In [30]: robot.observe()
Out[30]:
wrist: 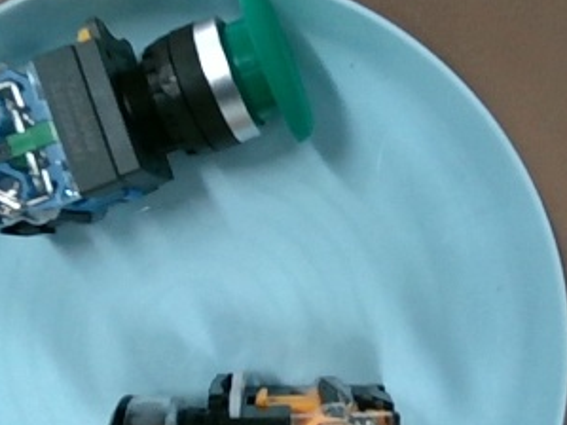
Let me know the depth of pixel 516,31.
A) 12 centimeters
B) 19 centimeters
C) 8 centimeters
B
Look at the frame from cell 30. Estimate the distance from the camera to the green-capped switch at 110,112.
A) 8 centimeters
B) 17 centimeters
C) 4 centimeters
B
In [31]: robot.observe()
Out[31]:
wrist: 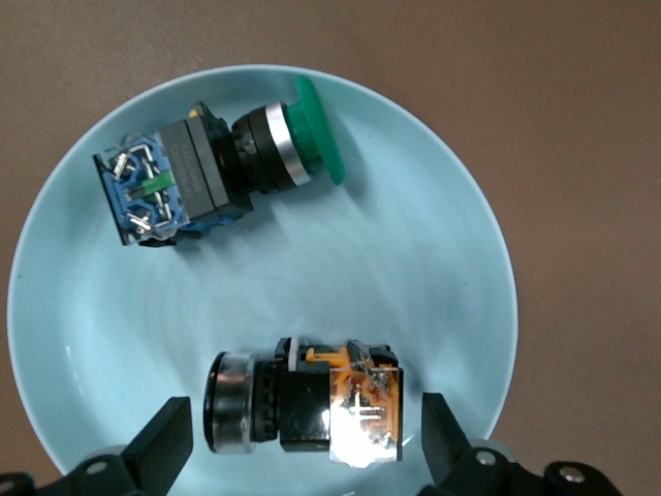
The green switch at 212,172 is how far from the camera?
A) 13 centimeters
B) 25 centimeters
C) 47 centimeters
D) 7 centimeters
A
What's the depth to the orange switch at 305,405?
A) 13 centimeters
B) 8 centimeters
A
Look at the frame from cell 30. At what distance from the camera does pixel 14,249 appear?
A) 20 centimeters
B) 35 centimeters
A
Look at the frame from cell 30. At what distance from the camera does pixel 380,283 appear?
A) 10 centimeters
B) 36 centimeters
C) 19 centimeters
C
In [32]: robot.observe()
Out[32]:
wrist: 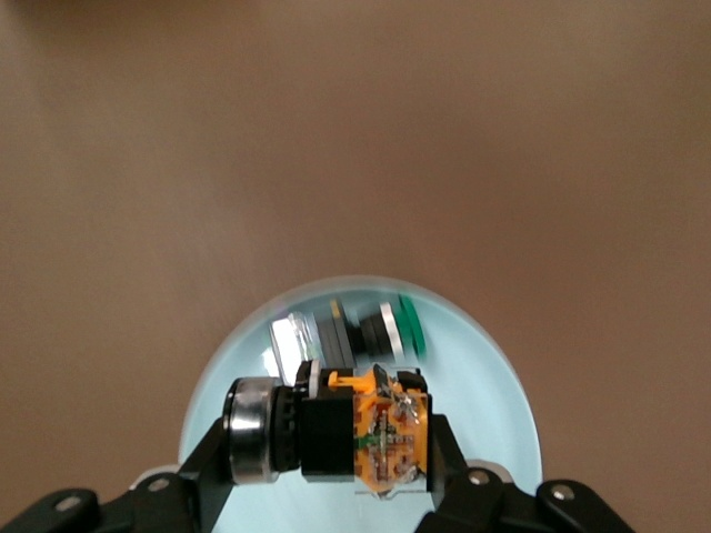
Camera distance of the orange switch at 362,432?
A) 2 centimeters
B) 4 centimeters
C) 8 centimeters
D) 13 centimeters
D
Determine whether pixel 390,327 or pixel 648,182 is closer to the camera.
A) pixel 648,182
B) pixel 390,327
B
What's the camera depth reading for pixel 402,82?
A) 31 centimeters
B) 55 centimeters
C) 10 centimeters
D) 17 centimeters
A
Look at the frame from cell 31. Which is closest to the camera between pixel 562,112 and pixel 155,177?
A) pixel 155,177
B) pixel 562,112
A
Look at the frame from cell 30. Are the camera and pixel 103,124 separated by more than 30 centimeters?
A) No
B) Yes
A
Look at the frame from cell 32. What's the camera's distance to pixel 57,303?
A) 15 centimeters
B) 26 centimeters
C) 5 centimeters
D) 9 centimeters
B
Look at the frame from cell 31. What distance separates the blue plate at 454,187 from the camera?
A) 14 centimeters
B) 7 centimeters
A
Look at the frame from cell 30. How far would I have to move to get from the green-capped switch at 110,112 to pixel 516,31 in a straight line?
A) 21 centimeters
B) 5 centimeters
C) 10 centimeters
C
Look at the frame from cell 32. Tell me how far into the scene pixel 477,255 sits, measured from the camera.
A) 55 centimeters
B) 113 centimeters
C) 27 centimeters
C
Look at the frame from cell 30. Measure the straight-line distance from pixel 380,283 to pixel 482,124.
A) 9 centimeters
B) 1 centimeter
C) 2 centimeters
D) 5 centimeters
D
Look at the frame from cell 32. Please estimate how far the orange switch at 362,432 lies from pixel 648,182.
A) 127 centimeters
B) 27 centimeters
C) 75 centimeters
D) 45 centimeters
B
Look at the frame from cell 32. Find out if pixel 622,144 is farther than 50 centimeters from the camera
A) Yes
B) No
B
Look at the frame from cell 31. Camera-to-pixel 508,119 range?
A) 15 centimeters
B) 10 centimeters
A
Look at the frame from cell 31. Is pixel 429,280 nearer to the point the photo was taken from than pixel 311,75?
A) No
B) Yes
A
